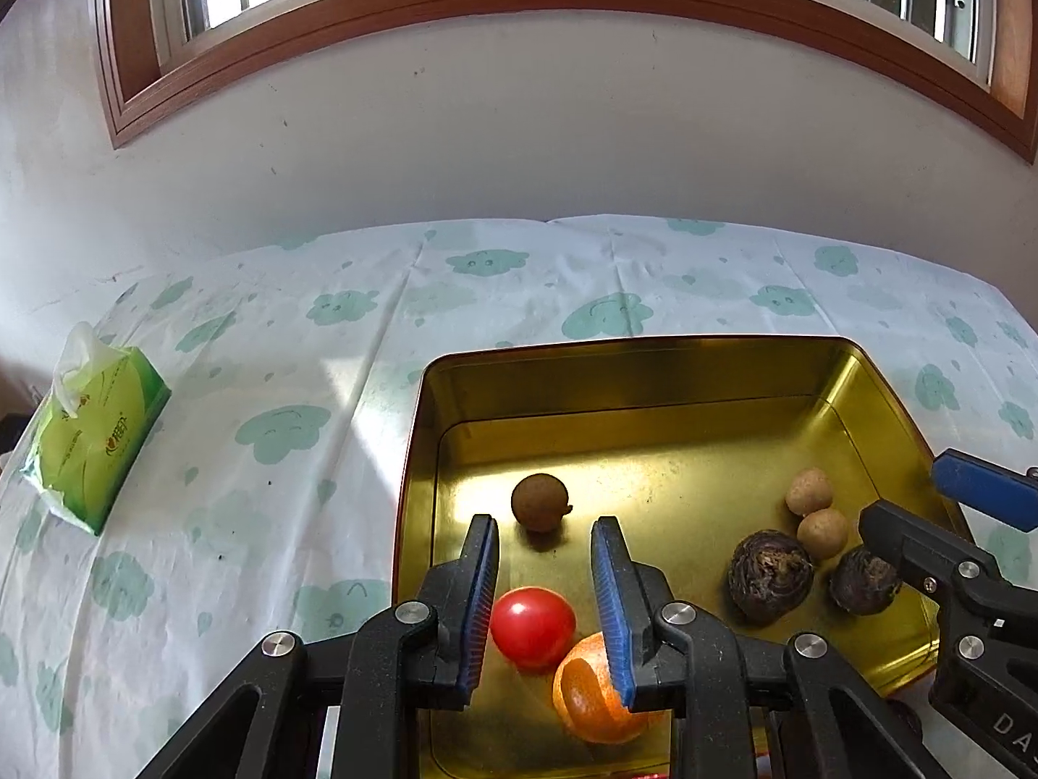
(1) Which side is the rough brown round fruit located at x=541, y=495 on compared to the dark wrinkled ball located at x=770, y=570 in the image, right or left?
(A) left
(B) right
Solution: A
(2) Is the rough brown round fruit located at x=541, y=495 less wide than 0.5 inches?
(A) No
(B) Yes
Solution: A
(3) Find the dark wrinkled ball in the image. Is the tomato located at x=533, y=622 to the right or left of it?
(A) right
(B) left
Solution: B
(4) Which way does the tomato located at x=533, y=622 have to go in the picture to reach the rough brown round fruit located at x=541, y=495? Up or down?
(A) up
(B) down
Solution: A
